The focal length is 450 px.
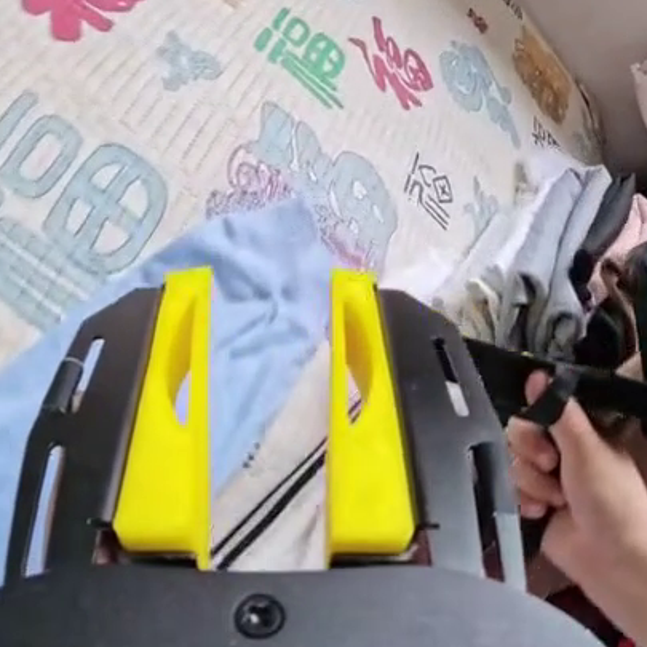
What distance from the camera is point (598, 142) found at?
3.193 feet

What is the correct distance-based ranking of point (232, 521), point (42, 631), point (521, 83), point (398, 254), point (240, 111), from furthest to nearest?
1. point (521, 83)
2. point (398, 254)
3. point (240, 111)
4. point (232, 521)
5. point (42, 631)

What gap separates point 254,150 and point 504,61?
0.615 meters

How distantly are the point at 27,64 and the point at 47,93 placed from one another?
36 mm

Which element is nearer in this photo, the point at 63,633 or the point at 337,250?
the point at 63,633

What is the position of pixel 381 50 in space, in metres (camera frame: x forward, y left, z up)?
(0.551, -0.090, 0.377)

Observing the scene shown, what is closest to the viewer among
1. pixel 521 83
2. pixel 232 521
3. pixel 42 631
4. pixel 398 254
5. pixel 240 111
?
pixel 42 631

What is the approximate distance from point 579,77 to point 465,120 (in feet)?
1.791

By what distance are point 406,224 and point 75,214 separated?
15.20 inches

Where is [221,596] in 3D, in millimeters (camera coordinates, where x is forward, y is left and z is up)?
(52, 12, -36)

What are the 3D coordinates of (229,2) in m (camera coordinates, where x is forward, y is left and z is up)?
(0.419, 0.101, 0.366)

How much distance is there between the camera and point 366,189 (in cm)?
51.9

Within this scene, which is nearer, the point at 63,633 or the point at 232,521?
the point at 63,633

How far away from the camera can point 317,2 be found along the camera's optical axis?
491mm

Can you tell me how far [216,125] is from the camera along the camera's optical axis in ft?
1.349

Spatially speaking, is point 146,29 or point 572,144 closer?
point 146,29

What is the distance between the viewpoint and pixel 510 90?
2.422ft

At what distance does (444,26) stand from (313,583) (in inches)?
32.42

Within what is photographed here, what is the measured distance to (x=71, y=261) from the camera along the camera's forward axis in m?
0.334

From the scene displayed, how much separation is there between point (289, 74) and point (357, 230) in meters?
0.200

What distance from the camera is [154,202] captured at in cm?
37.5

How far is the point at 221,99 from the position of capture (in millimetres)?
414

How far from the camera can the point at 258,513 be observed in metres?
0.355
